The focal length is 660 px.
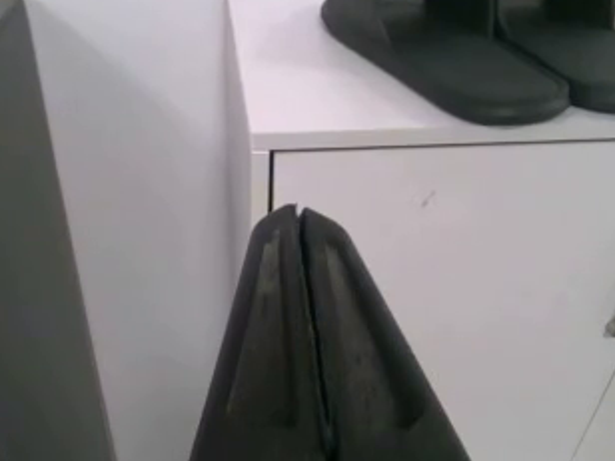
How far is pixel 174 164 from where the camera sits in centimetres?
59.3

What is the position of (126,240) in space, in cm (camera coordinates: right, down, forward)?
(-17.5, 1.0, 61.8)

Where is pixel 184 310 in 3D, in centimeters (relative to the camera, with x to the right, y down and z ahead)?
(-12.9, 8.4, 67.3)

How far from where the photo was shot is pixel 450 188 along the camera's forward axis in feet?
1.264

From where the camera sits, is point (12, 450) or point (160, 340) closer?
point (12, 450)

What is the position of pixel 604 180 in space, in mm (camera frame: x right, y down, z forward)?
(169, -28, 393)

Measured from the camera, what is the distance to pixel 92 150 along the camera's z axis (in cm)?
57.6

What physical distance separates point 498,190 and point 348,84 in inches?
4.23

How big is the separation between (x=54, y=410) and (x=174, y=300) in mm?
182

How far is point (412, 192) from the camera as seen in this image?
0.383 m

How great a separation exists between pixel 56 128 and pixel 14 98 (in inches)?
3.88

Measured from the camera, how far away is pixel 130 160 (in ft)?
1.919

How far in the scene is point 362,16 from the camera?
16.79 inches

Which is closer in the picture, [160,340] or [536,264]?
[536,264]

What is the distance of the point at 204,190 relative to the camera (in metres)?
0.608

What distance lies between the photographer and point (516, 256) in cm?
41.9

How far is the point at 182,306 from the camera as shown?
67.0cm

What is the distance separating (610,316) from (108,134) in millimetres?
422

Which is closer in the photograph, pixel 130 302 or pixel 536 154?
pixel 536 154

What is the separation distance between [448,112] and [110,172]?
333 millimetres

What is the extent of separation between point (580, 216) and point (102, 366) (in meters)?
0.514
